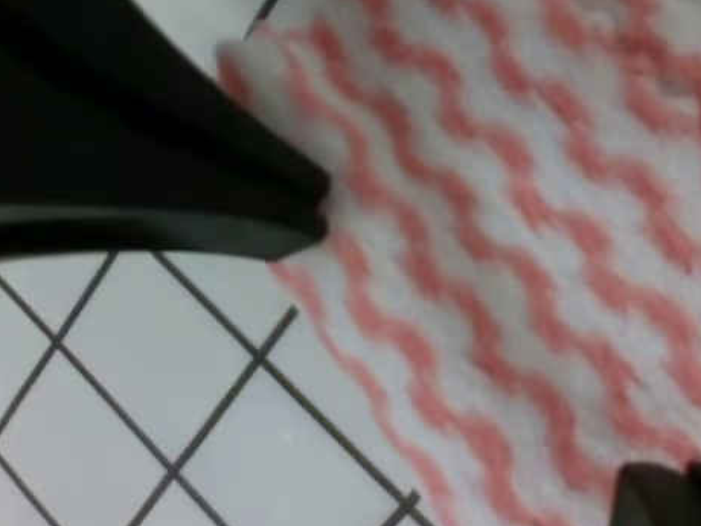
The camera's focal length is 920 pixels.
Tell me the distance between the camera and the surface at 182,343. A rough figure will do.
~22 cm.
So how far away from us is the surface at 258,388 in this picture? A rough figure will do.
~21 cm.
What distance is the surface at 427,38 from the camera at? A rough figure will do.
~19 cm.
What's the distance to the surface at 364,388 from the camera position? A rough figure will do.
~20 cm.
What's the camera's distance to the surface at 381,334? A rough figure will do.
~20 cm.
